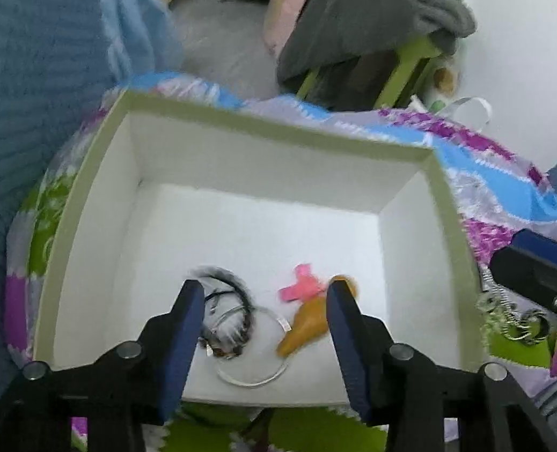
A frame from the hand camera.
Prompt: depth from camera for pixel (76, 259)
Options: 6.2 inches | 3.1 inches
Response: 6.2 inches

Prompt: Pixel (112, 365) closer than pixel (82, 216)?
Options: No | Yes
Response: Yes

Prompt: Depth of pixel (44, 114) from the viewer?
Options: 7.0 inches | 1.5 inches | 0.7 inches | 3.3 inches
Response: 7.0 inches

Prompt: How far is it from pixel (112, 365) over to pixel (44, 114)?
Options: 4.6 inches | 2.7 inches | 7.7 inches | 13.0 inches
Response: 7.7 inches

